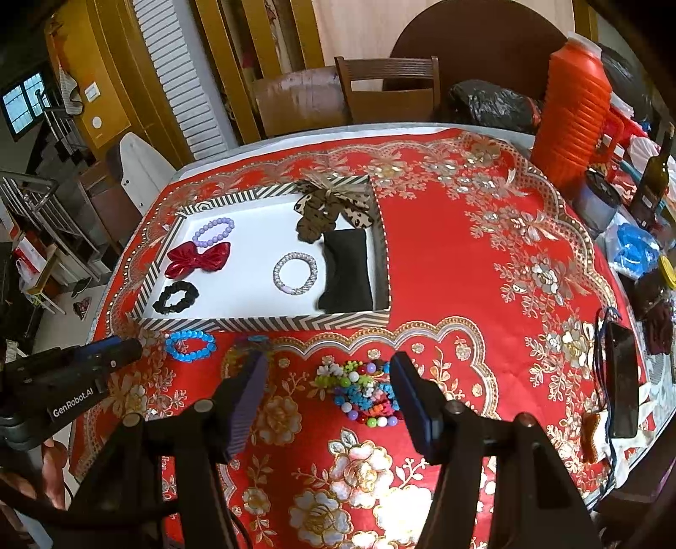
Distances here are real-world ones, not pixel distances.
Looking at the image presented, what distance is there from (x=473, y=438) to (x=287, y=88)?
1.12 m

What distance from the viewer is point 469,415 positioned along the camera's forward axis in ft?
0.23

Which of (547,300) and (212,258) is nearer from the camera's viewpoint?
(547,300)

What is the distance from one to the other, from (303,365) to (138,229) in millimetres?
520

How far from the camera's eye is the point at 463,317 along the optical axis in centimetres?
25.1

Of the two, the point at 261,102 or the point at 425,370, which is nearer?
the point at 425,370

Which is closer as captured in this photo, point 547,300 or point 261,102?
point 547,300

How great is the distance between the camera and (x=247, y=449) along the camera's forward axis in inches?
8.18

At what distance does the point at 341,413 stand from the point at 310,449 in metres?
0.04

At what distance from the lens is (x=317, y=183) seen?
0.35 metres

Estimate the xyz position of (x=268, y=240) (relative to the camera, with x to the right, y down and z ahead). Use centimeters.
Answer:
(-8.2, -6.8, 35.7)

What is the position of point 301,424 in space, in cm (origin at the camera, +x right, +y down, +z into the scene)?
(-2.3, 12.7, 21.8)

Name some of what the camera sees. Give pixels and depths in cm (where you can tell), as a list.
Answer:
- striped tray (262, 323): 25.6 cm
- black bag (490, 106): 55.3 cm
- orange ribbed flask (575, 114)
- dark bottle (655, 182)
- blue bead bracelet (190, 336)
- black phone (621, 380)

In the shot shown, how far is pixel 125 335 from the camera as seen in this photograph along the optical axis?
308 mm

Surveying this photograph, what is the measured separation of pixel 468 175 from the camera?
0.39 meters

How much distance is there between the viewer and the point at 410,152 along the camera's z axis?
45.4 centimetres

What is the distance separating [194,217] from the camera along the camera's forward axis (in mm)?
418

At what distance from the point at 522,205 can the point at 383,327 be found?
338 mm
